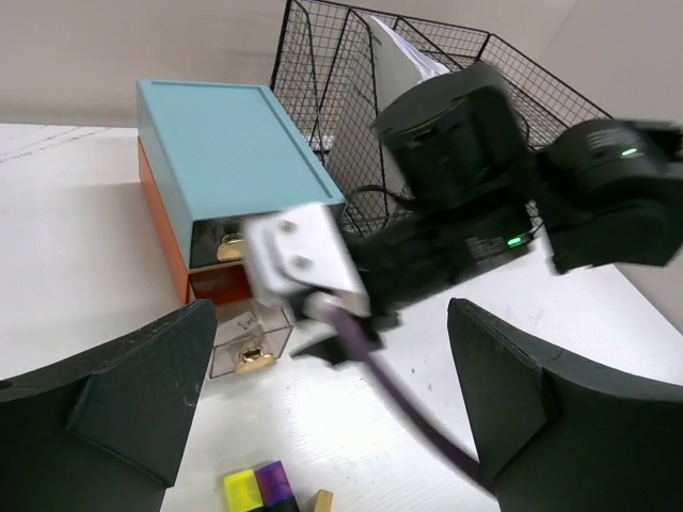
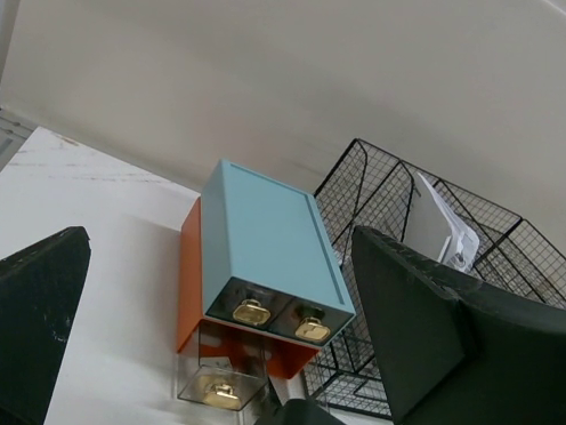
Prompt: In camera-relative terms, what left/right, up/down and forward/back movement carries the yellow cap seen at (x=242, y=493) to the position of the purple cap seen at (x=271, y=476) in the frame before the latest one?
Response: Right by 2.2 centimeters, then up by 0.6 centimeters, then forward by 1.5 centimeters.

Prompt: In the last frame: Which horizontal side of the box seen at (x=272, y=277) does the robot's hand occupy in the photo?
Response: Left.

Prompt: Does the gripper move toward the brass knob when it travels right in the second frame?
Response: Yes.

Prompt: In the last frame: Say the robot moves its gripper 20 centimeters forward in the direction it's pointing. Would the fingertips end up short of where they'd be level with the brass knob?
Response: No.

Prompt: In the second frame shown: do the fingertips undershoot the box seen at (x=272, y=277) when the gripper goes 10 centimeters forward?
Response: Yes.

